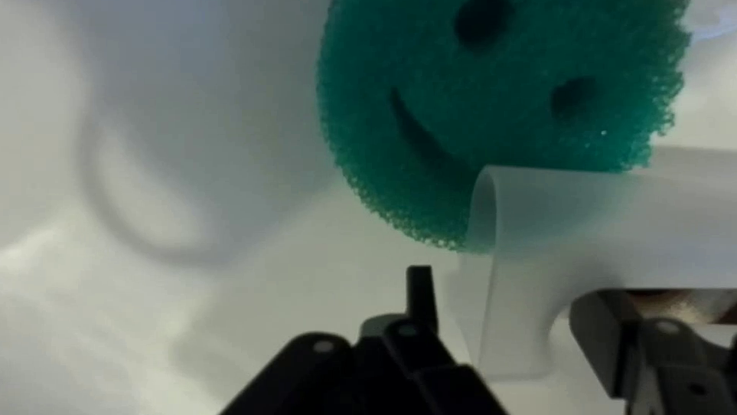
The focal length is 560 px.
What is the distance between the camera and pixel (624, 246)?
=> Around 14.2 centimeters.
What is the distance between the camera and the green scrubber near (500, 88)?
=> Around 14.4 centimeters.
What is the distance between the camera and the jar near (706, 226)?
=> Around 14.5 centimeters.
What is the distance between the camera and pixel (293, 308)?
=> Around 21.7 centimeters.
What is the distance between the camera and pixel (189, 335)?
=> Around 22.1 centimeters.
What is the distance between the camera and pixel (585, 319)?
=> Around 15.1 centimeters.
